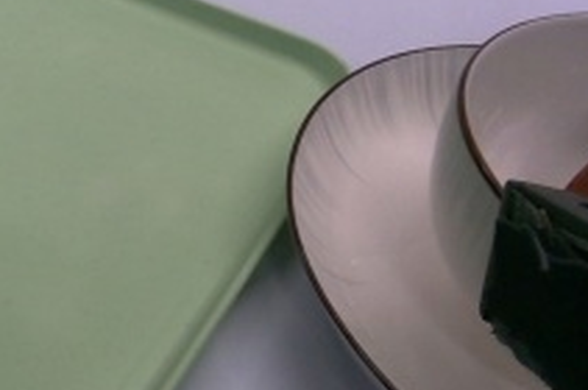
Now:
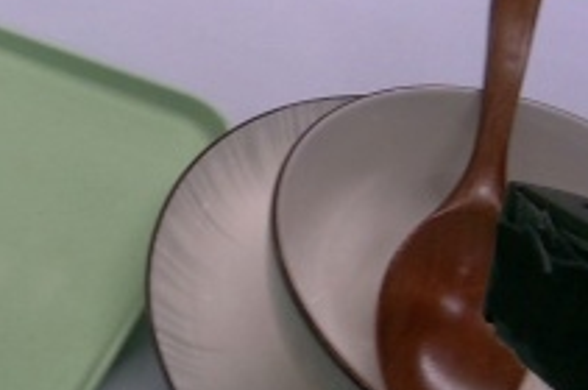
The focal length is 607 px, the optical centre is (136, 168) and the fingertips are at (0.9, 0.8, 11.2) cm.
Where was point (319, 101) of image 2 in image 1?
[449, 48]
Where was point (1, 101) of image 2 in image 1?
[106, 36]
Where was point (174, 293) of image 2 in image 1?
[313, 222]
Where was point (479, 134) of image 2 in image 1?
out of view
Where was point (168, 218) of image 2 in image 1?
[305, 146]
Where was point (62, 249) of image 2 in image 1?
[180, 177]
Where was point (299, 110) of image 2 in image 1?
[432, 54]
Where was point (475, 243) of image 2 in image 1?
out of view
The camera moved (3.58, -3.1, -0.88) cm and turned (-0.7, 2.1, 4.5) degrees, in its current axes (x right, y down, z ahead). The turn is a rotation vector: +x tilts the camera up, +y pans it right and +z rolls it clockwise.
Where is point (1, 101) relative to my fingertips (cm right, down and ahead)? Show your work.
In image 1: (106, 36)
Lens distortion: small
Corrected for the turn = (106, 36) rotated by (0.7, -2.1, -4.5) degrees = (73, 31)
Shift in x = 73 - 1 = 72 px
Pixels from centre = 73 - 136 = -63 px
Depth = (focal length × move right - pixels from centre × move ahead) / shift = (607 × 3.58 - (-63) × (-0.88)) / 72 = (2173.06 - 55.44) / 72 = 2117.62 / 72 = 29.4 cm
Right of the camera = (x - centre x) × depth / focal length = (1 - 136) × 29.4 / 607 = -6.5 cm
Down from the camera = (y - centre y) × depth / focal length = (101 - 168) × 29.4 / 607 = -3.2 cm
From the fingertips = (right, down, depth) - fingertips = (-6.5, -3.2, 29.4) - (0.9, 0.8, 11.2) = (-7.4, -4.0, 18.2) cm
Would the fingertips close on that exact spot? no
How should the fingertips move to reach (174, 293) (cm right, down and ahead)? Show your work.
In image 1: (313, 222)
Lens distortion: small
Corrected for the turn = (313, 222) rotated by (0.7, -2.1, -4.5) degrees = (292, 201)
Shift in x = 292 - 174 = 118 px
Pixels from centre = 292 - 136 = 156 px
Depth = (focal length × move right - pixels from centre × move ahead) / shift = (607 × 3.58 - 156 × (-0.88)) / 118 = (2173.06 - (-137.28)) / 118 = 2310.34 / 118 = 19.6 cm
Right of the camera = (x - centre x) × depth / focal length = (174 - 136) × 19.6 / 607 = 1.2 cm
Down from the camera = (y - centre y) × depth / focal length = (293 - 168) × 19.6 / 607 = 4.0 cm
From the fingertips = (right, down, depth) - fingertips = (1.2, 4.0, 19.6) - (0.9, 0.8, 11.2) = (0.3, 3.2, 8.4) cm
Would the fingertips close on that exact spot? no
